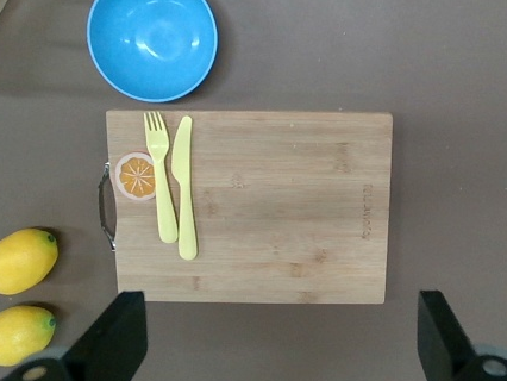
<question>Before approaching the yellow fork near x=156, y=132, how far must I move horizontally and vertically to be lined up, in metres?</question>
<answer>left: 0.167 / up: 0.023</answer>
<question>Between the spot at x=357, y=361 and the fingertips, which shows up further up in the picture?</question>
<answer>the fingertips</answer>
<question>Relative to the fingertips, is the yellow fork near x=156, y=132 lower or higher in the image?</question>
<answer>higher</answer>
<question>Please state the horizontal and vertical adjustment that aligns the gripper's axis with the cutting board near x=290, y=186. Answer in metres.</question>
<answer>left: 0.015 / down: 0.040</answer>
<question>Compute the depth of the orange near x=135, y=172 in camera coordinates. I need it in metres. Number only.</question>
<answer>0.533</answer>
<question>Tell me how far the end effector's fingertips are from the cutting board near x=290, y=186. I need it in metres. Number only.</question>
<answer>0.376</answer>
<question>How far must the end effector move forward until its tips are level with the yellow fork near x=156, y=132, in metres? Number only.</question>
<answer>0.363</answer>
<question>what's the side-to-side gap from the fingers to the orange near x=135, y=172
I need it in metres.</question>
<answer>left: 0.195</answer>
